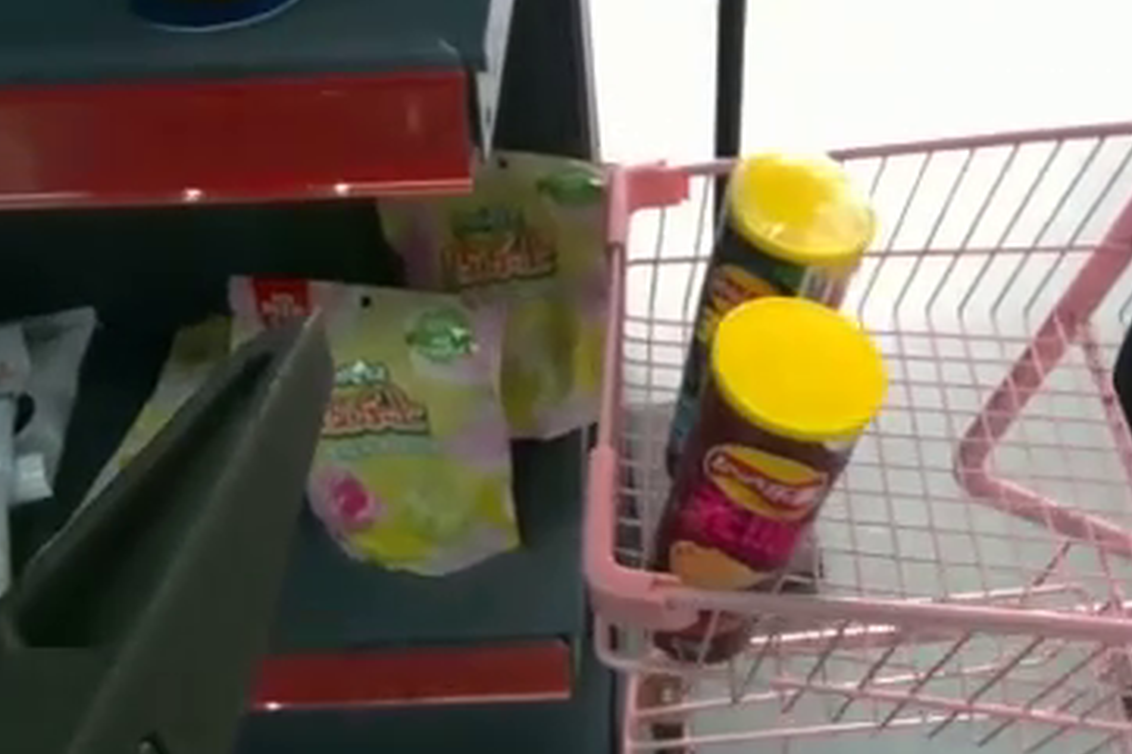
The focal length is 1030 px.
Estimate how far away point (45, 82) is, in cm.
33.7
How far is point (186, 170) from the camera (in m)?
0.349
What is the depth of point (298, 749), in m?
1.011
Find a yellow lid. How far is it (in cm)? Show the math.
Pixel: (802, 380)
Edges: (717, 330), (877, 409)
Size in pixels = √((877 - 717)² + (409 - 330)²) = 178 px
True size ≈ 6.8 cm
Depth = focal length · true size / size in pixels = 1030 · 6.8 / 178 = 39.3 cm
